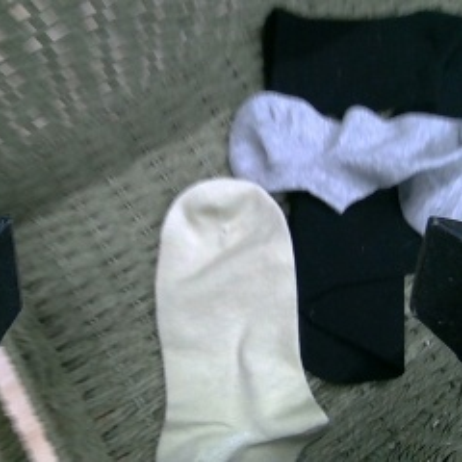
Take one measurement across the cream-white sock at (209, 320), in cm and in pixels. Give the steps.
Actual size ≈ 7.5 cm
Opposite edges: (158, 321), (297, 319)
Apparent size = √((297 - 158)² + (321 - 319)²) = 139 px
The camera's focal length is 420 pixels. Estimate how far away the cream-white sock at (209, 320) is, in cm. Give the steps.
Distance = focal length × actual size / apparent size = 420 × 7.5 / 139 = 22.7 cm
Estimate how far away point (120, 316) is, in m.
0.240
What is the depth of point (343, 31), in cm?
27.8
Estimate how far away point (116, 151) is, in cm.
26.3
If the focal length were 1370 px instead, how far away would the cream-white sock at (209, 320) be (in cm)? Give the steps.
Distance = focal length × actual size / apparent size = 1370 × 7.5 / 139 = 73.9 cm
